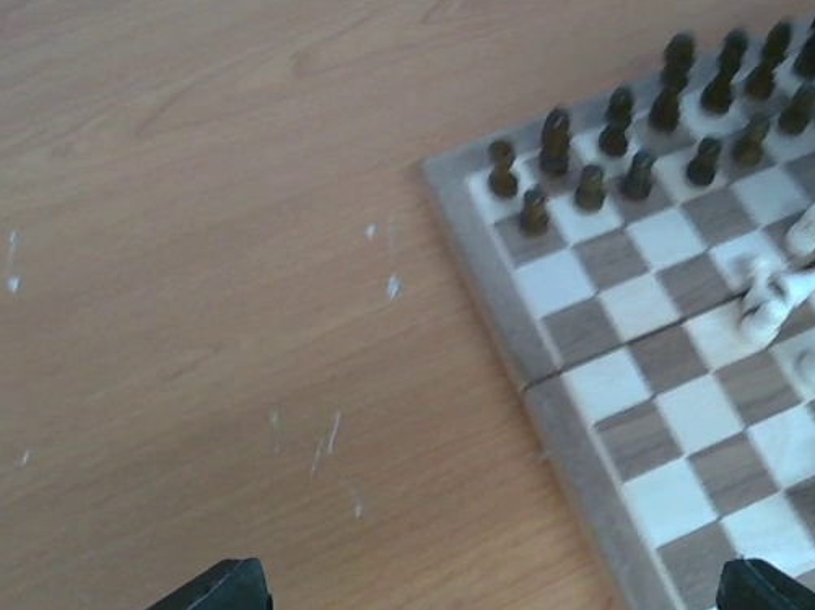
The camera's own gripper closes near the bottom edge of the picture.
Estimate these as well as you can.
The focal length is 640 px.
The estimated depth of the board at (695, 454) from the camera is 28 centimetres.
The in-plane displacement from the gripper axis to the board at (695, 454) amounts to 9 centimetres to the right and 8 centimetres down.
